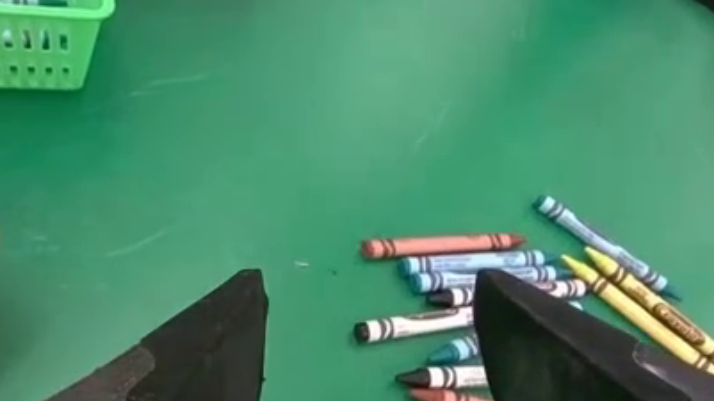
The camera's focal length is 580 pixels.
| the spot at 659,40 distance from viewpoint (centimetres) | 49.8 |
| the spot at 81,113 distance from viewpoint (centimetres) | 26.1 |
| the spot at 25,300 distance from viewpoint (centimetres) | 20.6 |
